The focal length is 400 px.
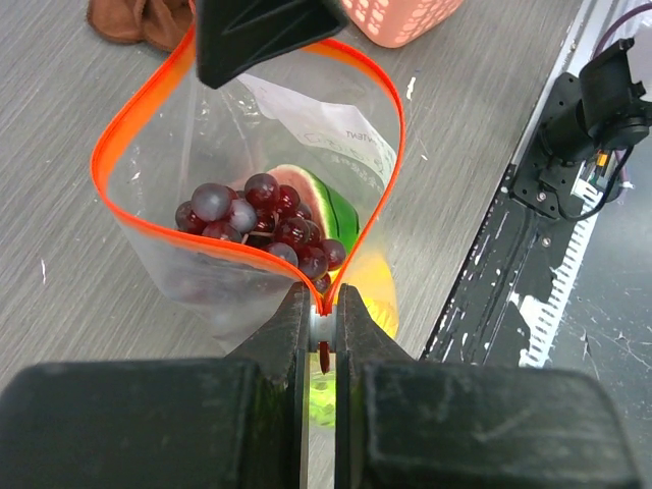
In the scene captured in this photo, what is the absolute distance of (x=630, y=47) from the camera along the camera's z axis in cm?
36.4

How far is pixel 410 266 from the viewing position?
44.5cm

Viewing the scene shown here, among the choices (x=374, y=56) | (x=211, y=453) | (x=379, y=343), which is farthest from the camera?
(x=374, y=56)

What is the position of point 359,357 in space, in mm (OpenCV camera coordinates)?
(7, 22, 81)

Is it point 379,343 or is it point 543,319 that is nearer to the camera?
point 379,343

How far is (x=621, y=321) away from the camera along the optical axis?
18.63 inches

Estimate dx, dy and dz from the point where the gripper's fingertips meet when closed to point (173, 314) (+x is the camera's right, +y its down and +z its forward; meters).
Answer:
(-0.149, 0.050, 0.245)

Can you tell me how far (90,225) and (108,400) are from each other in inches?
16.79

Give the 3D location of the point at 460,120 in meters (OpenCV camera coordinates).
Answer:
(0.167, -0.156, 0.493)

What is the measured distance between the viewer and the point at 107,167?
0.577ft

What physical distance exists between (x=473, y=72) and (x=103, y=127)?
0.445 meters

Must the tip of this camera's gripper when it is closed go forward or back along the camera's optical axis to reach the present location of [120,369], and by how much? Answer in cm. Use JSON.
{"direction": "back", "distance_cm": 11.5}

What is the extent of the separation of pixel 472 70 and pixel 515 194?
0.562 feet

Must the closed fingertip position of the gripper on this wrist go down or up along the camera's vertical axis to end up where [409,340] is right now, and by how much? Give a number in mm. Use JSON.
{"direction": "down", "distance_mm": 84}

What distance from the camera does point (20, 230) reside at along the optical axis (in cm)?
38.6

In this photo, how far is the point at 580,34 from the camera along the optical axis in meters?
0.552

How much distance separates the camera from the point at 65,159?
405mm

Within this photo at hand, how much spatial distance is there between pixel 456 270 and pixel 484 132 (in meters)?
0.181

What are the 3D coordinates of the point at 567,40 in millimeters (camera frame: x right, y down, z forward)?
(335, -286, 547)

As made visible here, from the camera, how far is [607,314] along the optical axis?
0.472m

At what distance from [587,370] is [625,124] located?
0.269m

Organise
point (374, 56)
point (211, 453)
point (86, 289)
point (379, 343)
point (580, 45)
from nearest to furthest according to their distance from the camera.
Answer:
point (211, 453), point (379, 343), point (86, 289), point (374, 56), point (580, 45)

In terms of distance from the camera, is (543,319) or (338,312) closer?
(338,312)

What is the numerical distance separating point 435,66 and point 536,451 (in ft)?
1.789

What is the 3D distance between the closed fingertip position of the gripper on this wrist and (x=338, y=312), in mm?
34

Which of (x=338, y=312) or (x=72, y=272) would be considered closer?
(x=338, y=312)

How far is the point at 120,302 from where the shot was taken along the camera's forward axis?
0.388m
